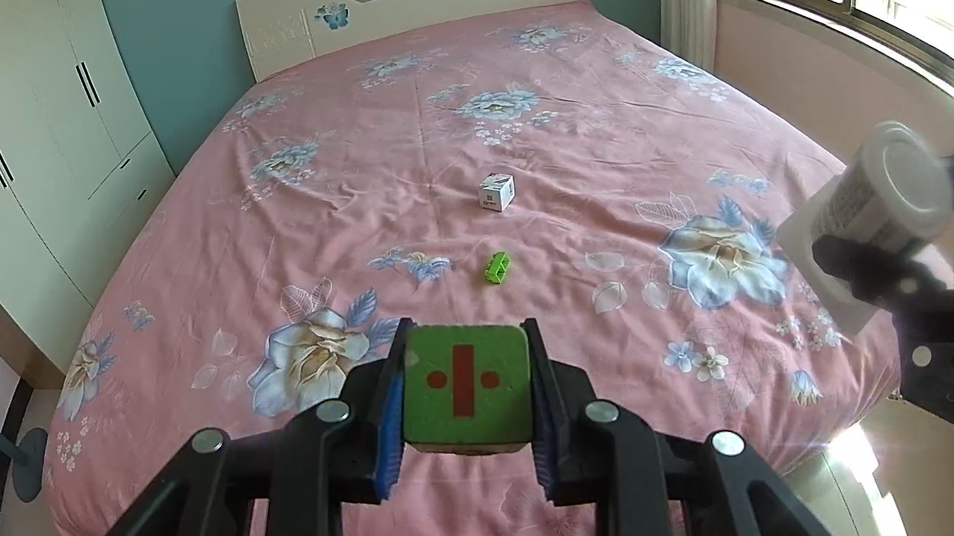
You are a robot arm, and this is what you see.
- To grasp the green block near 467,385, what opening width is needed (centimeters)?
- 2.9 cm
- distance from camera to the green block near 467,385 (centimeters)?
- 9.2 cm
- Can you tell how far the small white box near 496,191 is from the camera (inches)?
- 28.5 in
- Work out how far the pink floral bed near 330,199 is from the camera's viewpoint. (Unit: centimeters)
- 85.9 cm
